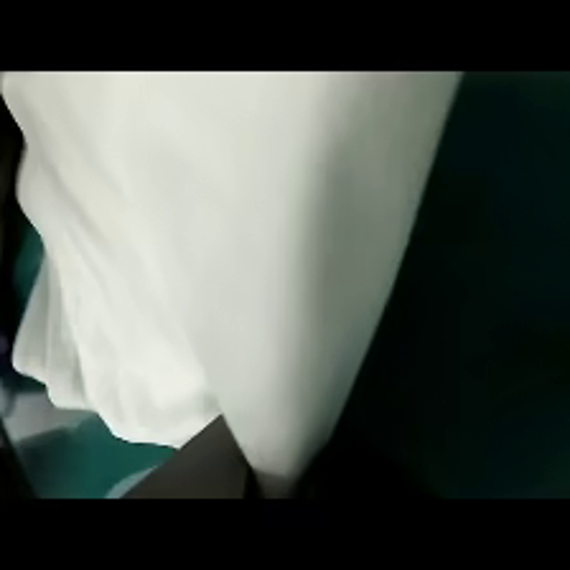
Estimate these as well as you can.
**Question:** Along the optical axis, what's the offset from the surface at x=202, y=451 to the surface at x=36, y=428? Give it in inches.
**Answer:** around 15.6 in

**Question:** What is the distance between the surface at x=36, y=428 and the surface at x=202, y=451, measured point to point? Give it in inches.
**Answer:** around 17.4 in

